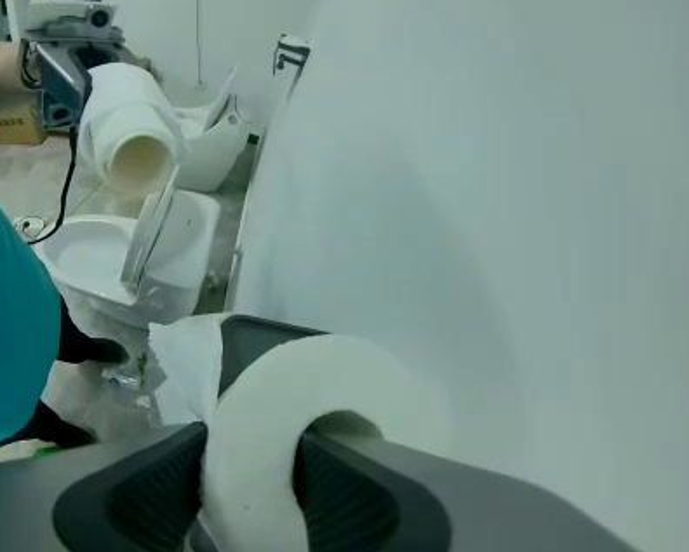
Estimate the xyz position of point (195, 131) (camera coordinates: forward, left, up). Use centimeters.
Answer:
(124.1, 79.2, 85.7)

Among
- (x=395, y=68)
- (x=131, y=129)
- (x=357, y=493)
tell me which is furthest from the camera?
(x=395, y=68)

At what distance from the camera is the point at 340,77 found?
14.67 inches

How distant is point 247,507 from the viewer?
7.4 cm

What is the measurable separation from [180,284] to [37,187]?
1876mm

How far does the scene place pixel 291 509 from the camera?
8.0cm

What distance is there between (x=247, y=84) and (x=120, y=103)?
1.814m

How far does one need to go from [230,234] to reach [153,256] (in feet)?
2.251

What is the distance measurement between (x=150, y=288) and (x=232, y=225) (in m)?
0.787

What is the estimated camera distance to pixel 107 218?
884 mm

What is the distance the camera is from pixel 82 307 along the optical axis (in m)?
0.840

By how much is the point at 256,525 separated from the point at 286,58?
44.66 inches

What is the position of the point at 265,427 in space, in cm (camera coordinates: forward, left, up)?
(8.8, 2.8, -5.9)

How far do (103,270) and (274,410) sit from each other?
1234 millimetres

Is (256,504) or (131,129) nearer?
(256,504)

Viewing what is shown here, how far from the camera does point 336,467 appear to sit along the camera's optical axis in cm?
7.5

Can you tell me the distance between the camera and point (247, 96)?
148.5 cm

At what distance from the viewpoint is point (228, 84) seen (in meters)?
1.080

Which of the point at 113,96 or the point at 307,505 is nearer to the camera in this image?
the point at 307,505

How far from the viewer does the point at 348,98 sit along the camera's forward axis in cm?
31.6

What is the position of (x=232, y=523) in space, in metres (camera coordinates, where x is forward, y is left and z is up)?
(0.067, 0.036, -0.093)

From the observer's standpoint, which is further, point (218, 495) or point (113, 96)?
point (113, 96)

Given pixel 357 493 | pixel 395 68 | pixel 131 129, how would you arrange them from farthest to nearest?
pixel 395 68
pixel 131 129
pixel 357 493
